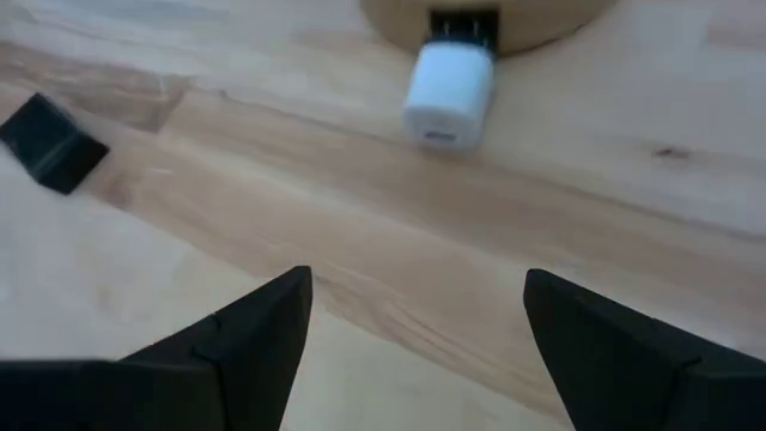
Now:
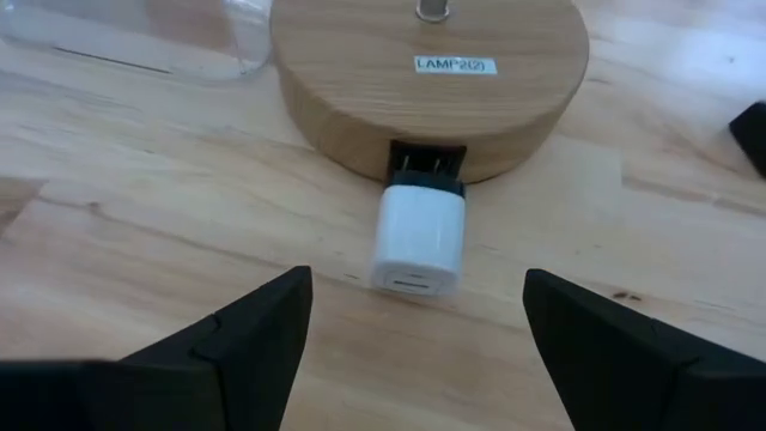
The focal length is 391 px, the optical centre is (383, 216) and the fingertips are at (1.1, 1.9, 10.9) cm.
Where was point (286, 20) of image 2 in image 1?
out of view
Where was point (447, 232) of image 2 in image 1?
[468, 82]
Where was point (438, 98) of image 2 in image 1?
out of view
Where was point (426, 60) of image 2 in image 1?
out of view
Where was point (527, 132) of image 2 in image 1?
out of view
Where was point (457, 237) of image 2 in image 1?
[479, 86]
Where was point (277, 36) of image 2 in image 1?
out of view
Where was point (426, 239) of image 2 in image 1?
[447, 88]
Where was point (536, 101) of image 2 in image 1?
out of view
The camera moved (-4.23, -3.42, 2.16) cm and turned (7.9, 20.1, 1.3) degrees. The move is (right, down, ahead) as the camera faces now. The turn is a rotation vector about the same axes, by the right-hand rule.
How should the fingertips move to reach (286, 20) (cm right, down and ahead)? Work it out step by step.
Match in image 1: out of view, so can't triangulate
Depth by eye ≈ 16.8 cm
Right of the camera = (x - centre x) × depth / focal length = (286 - 383) × 16.8 / 391 = -4.2 cm
Down from the camera = (y - centre y) × depth / focal length = (20 - 216) × 16.8 / 391 = -8.4 cm
Offset = (right, down, depth) - fingertips = (-4.2, -8.4, 16.8) - (1.1, 1.9, 10.9) = (-5.3, -10.3, 5.9) cm
Between the fingers? no
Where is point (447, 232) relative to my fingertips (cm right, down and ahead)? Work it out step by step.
Match in image 1: (468, 82)
Lens distortion: small
With the camera's turn undone = (468, 82) rotated by (-7.9, -20.1, -1.3) degrees = (326, 141)
Parallax in x = 326 - 447 = -121 px
Pixels from centre = 326 - 383 = -57 px
Depth = (focal length × move right - pixels from centre × move ahead) / parallax = (391 × (-4.23) - (-57) × 2.16) / (-121) = (-1653.93 - (-123.12)) / (-121) = -1530.81 / (-121) = 12.7 cm
Right of the camera = (x - centre x) × depth / focal length = (447 - 383) × 12.7 / 391 = 2.1 cm
Down from the camera = (y - centre y) × depth / focal length = (232 - 216) × 12.7 / 391 = 0.5 cm
Offset = (right, down, depth) - fingertips = (2.1, 0.5, 12.7) - (1.1, 1.9, 10.9) = (1.0, -1.4, 1.8) cm
Between the fingers? no
